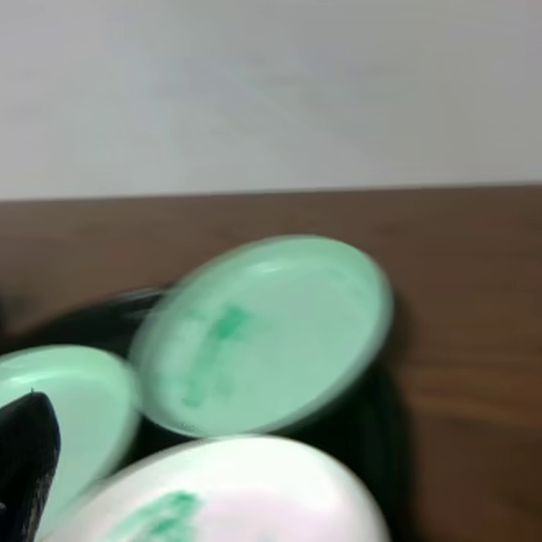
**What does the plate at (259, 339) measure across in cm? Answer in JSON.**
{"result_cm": 18.0}

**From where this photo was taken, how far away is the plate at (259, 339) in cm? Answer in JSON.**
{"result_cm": 37.9}

